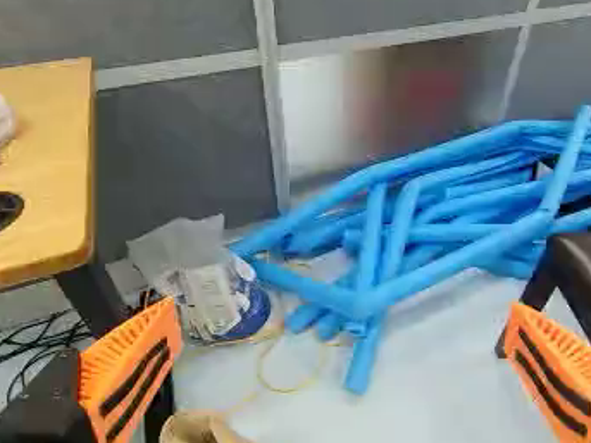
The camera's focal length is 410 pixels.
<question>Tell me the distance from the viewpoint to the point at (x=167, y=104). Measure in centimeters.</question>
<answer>103.6</answer>
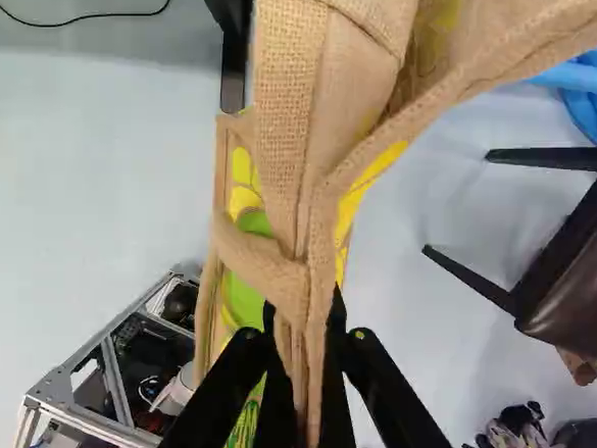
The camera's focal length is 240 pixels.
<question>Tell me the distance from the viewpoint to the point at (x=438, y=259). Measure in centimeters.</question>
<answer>80.3</answer>
